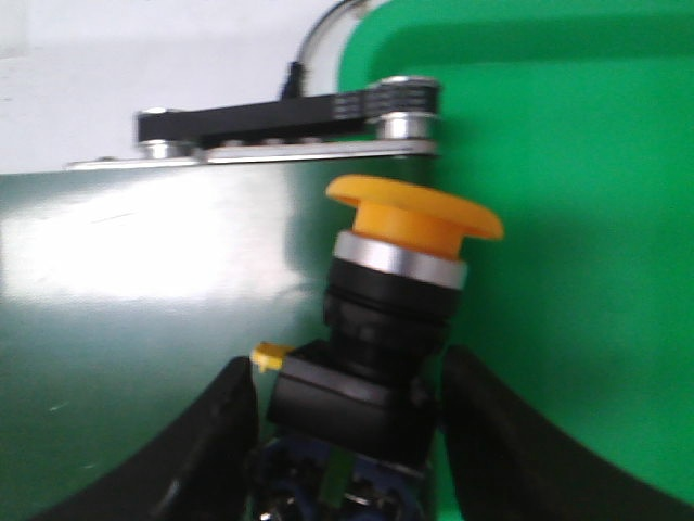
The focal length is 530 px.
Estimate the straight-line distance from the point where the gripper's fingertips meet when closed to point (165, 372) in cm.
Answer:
9.3

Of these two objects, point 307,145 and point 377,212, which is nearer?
point 377,212

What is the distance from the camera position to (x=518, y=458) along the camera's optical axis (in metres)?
0.075

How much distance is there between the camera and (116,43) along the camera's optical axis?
25.8cm

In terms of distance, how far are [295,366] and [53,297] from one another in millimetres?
120

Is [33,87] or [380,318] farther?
[33,87]

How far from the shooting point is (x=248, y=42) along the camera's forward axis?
0.261m

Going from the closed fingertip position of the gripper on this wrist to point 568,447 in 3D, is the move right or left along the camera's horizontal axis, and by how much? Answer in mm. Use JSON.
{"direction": "right", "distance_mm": 31}

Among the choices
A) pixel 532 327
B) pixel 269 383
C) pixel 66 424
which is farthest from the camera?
pixel 532 327

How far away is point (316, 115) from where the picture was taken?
194 mm

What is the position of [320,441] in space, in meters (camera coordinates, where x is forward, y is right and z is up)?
(0.100, -0.006, -0.036)

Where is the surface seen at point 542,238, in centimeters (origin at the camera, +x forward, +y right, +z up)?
(25.8, 9.3, 0.5)

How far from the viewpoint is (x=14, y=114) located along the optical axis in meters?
0.257

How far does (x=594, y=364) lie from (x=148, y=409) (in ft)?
0.657

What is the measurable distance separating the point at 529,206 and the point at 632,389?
0.099 metres

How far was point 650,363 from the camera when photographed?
0.836 ft

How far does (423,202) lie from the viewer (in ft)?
0.342

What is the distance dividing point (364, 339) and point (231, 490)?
40mm

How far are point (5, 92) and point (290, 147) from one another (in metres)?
0.164

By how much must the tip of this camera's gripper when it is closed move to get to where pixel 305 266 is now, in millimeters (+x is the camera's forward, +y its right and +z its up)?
(69, -17, 26)

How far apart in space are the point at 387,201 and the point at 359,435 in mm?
45

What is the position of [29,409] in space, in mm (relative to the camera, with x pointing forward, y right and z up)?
(181, -108, -54)

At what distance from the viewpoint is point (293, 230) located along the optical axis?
18.6 cm

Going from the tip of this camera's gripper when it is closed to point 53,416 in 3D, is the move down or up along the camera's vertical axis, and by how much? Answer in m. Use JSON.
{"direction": "down", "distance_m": 0.025}

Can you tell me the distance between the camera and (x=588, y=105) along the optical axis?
260mm

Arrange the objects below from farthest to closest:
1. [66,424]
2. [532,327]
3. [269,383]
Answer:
[532,327]
[66,424]
[269,383]

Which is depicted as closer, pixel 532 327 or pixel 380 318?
pixel 380 318
